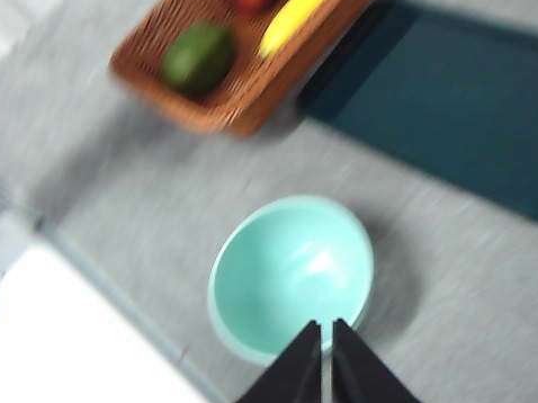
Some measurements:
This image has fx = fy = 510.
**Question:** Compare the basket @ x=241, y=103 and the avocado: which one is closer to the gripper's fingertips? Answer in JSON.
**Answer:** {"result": "basket"}

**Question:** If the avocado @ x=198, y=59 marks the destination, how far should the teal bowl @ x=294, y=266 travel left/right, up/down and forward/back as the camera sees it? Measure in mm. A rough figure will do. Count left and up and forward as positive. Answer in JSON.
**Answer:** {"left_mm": 101, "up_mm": 197, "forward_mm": 97}

